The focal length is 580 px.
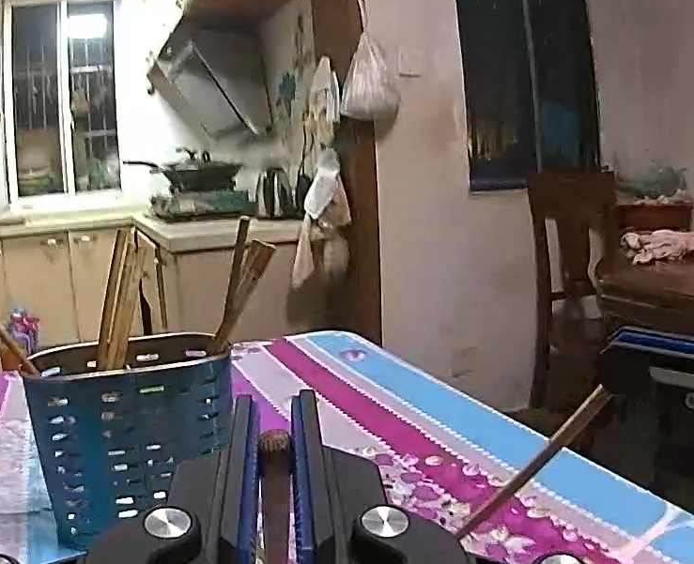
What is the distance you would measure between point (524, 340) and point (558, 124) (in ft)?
2.840

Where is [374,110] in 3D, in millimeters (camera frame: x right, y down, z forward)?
(85, -493, 1621)

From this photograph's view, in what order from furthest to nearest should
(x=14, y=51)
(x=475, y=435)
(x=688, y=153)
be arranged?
(x=14, y=51) → (x=688, y=153) → (x=475, y=435)

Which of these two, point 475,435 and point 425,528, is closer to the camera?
point 425,528

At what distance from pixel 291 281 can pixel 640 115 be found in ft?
5.405

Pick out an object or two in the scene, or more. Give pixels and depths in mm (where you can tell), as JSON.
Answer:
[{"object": "wooden chopstick", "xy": [273, 539]}, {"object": "blue perforated utensil holder", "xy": [128, 448], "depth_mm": 363}]

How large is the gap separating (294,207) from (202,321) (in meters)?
0.602

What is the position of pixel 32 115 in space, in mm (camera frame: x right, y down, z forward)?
(-1990, -1063, 3194)

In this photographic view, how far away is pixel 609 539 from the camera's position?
14.47 inches

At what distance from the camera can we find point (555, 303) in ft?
6.879

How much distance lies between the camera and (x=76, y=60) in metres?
3.268

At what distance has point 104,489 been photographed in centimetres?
36.1

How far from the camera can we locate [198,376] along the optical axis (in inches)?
14.81

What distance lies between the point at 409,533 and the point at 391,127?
5.589ft

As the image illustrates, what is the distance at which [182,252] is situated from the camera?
5.808 feet

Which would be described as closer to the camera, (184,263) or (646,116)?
(184,263)

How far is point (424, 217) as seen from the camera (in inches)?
71.12

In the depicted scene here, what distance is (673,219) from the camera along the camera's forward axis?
193.5 cm
